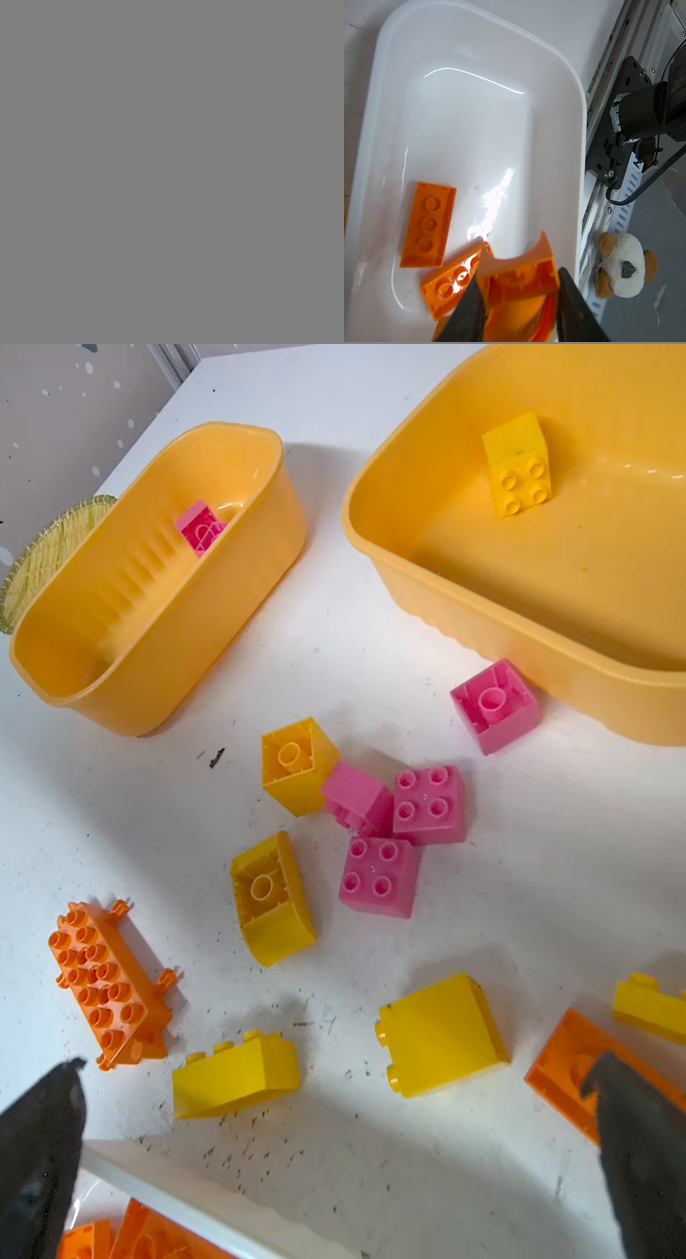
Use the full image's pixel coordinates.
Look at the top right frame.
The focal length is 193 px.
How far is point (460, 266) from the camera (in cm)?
17.8
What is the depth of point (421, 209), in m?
0.163
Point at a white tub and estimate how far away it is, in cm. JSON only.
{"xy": [472, 118], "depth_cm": 19.6}
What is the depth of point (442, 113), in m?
0.183
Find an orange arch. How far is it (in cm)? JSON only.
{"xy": [514, 266], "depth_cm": 7.6}
